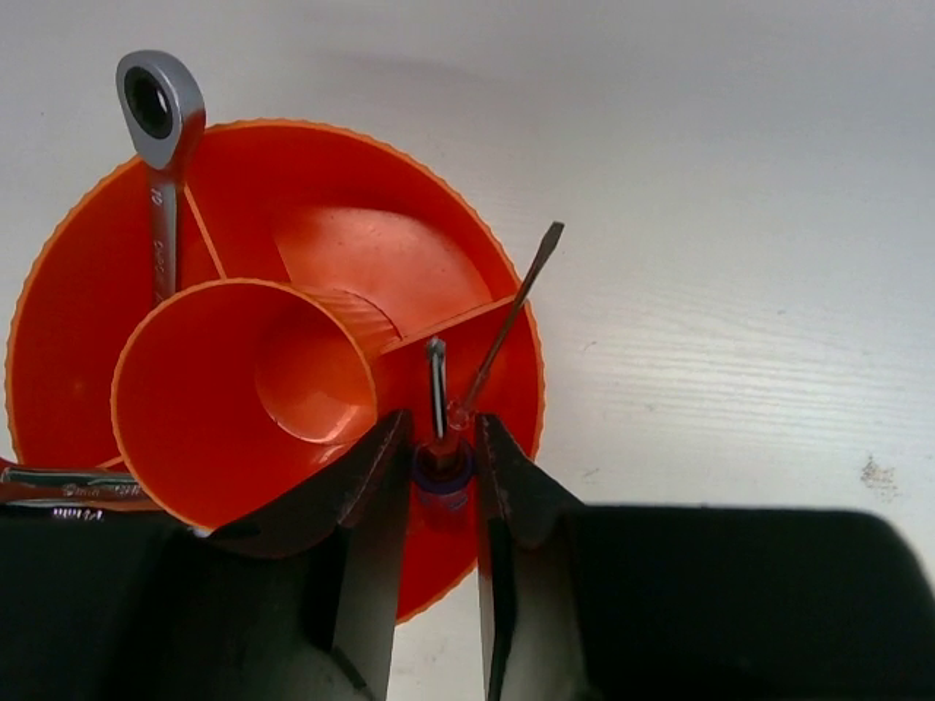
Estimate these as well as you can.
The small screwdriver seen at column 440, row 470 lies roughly 0.013 m from the fingertips.
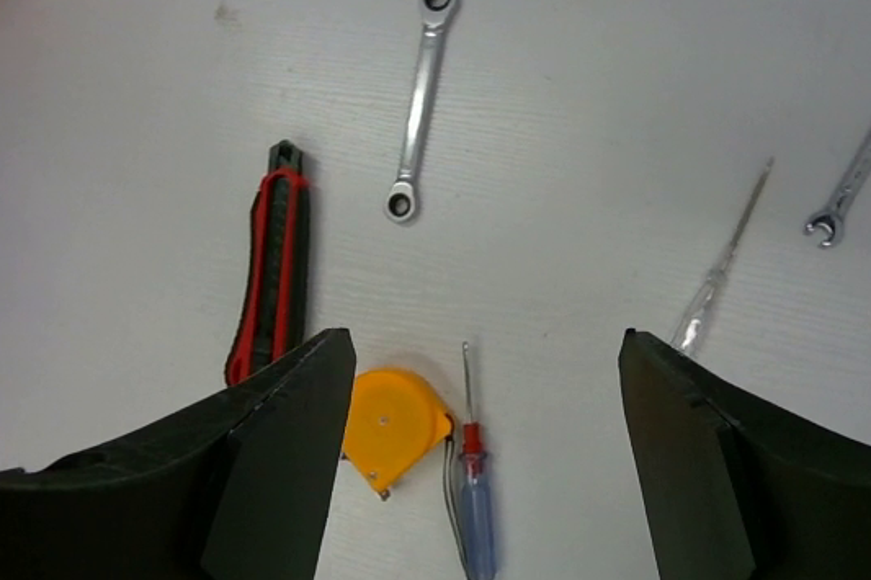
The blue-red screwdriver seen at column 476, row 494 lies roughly 0.217 m from the fingertips.
